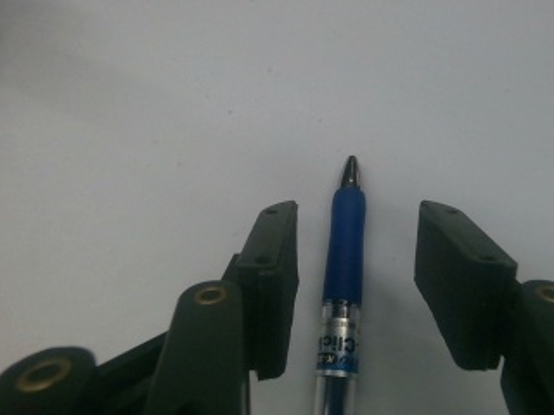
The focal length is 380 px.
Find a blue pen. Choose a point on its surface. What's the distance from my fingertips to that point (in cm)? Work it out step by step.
Where the fingertips would meet: pixel (346, 229), depth ≈ 11.2 cm
Blue pen: pixel (338, 350), depth ≈ 10.4 cm
Ahead = object depth − fingertip depth = 10.4 − 11.2 = -0.8 cm
Right of the fingertips ≈ -0.3 cm
Down from the fingertips ≈ 3.3 cm
Straight-line distance = √(ahead² + right² + down²) = √((-0.8)² + (-0.3)² + 3.3²) = 3.4 cm
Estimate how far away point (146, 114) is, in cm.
15.9
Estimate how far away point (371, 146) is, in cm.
14.9
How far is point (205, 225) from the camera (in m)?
0.133
